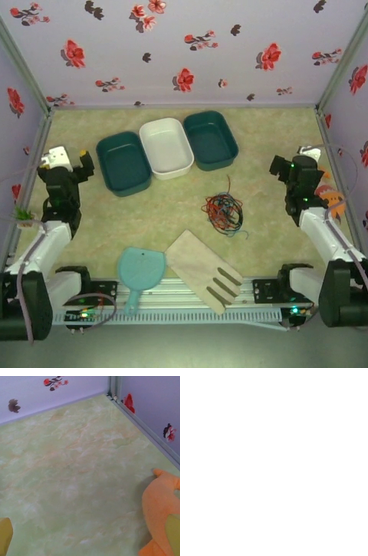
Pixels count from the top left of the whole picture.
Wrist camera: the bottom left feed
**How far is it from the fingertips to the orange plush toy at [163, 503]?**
14.6 centimetres

